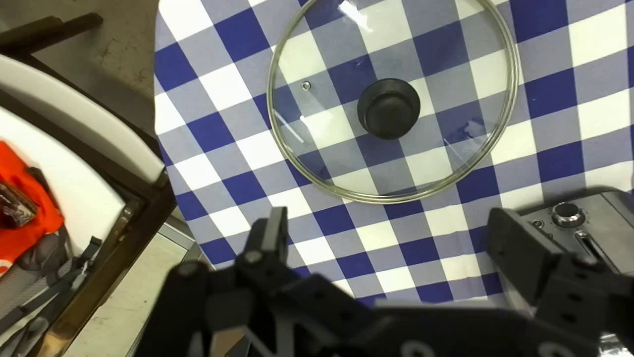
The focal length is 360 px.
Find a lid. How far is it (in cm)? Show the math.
Pixel: (395, 72)
Edges: (267, 101), (514, 101)
Apparent span = 514 - 267 = 247 px
Physical span ≈ 25.1 cm
Distance = focal length · physical span / apparent span = 360 · 25.1 / 247 = 36.6 cm
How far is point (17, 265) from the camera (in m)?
0.749
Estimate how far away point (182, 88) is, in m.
0.401
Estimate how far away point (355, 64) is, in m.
0.366
